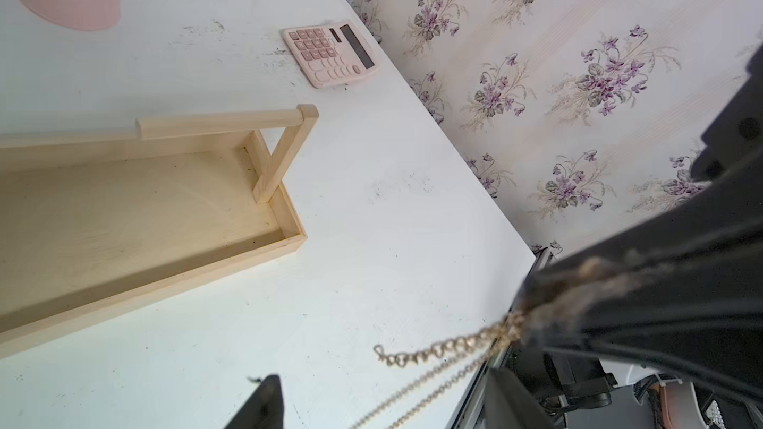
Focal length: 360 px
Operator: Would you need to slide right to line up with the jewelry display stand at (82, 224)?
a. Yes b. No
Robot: b
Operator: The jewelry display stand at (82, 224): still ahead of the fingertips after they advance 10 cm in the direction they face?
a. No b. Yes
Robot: b
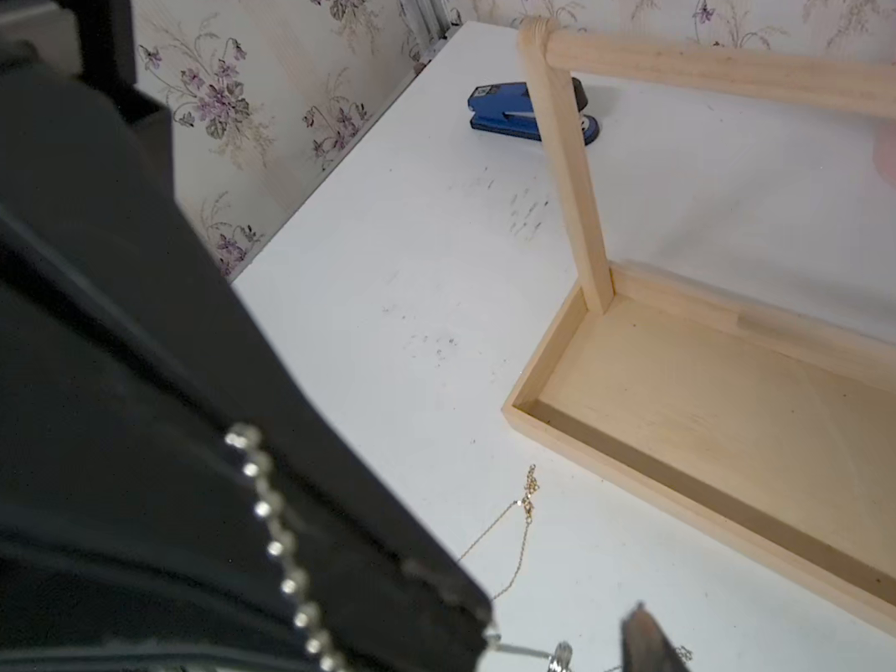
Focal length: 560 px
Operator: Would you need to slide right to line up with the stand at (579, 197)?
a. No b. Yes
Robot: b
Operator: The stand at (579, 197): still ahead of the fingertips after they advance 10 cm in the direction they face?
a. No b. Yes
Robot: b
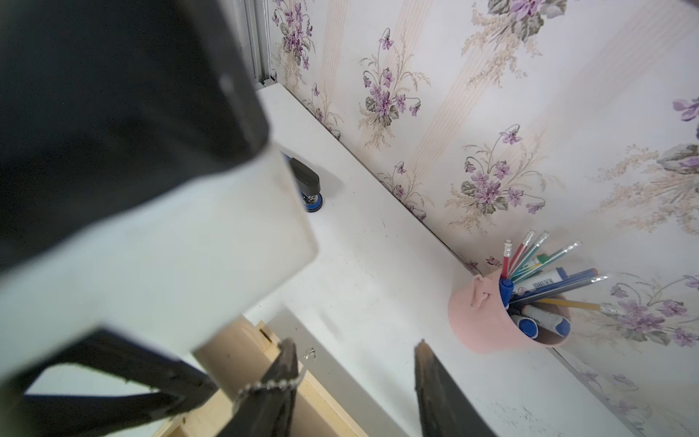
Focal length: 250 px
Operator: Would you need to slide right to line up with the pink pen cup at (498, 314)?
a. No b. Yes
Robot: b
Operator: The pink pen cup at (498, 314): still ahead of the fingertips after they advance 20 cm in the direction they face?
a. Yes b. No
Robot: b
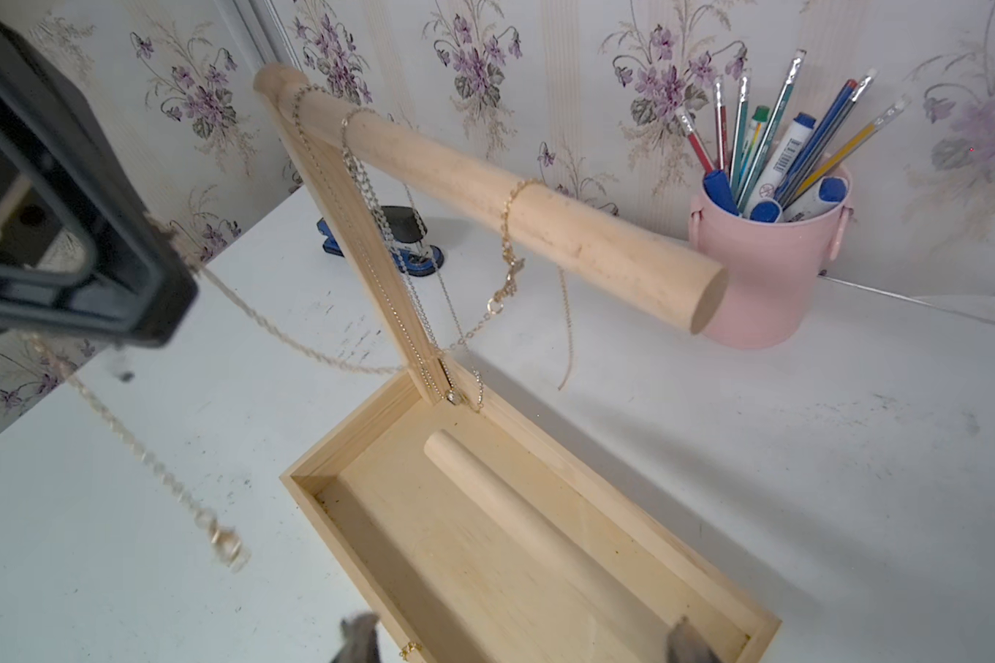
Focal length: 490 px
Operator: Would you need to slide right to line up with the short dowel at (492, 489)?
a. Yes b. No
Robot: b
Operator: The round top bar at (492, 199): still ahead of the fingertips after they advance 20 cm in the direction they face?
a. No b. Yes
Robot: a
